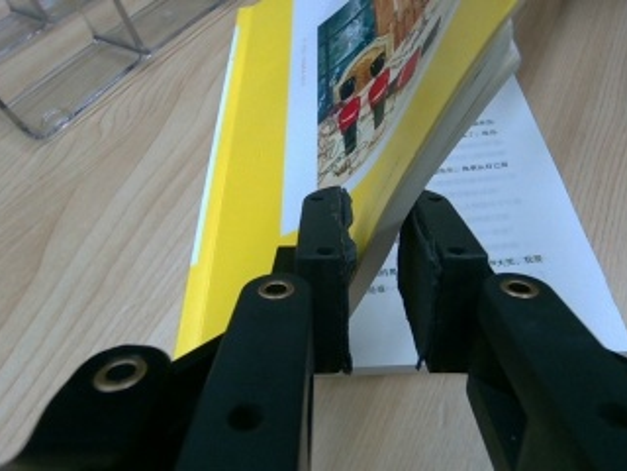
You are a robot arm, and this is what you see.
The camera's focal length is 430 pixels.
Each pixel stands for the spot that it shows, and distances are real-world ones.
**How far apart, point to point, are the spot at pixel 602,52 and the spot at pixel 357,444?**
roughly 235mm

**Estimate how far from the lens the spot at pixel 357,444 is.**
roughly 131mm

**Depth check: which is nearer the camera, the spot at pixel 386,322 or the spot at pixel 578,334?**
the spot at pixel 578,334

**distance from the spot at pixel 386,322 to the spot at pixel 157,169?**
roughly 134mm

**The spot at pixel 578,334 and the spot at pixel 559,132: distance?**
roughly 165mm

